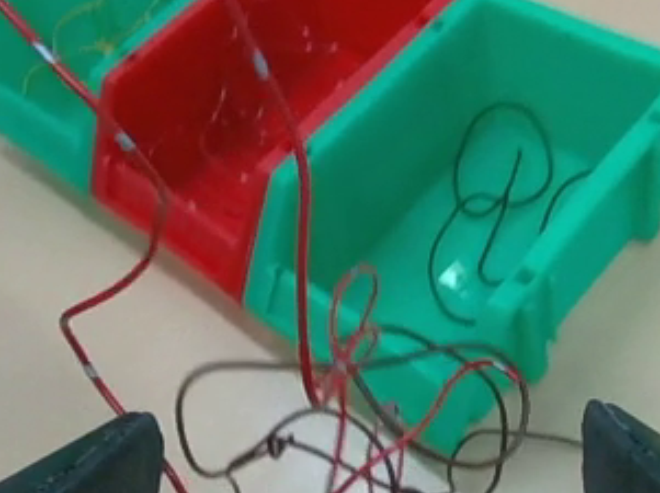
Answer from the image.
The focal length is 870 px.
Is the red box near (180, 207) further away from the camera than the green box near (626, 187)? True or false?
true

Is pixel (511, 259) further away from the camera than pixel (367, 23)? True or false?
false

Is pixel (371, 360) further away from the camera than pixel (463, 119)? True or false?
false

